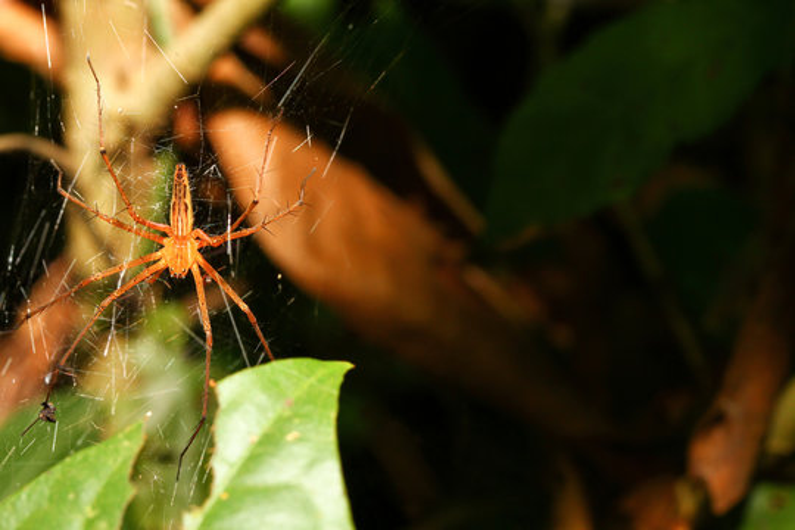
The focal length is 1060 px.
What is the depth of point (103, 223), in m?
0.138
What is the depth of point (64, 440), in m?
0.124
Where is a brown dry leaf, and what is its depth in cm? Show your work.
Pixel: (389, 271)
Edges: (209, 118), (592, 433)
Size in pixels = sqrt((592 - 209)^2 + (433 - 118)^2) = 496 px
Actual size: about 8.1 cm
Distance from the camera = focal length * actual size / size in pixels = 1060 * 8.1 / 496 = 17.3 cm
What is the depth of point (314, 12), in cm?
14.6
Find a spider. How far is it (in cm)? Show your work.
Pixel: (164, 259)
Edges: (22, 433), (278, 115)
Size in pixels = sqrt((278 - 22)^2 + (433 - 115)^2) = 408 px
Actual size: about 5.4 cm
Distance from the camera = focal length * actual size / size in pixels = 1060 * 5.4 / 408 = 14.0 cm
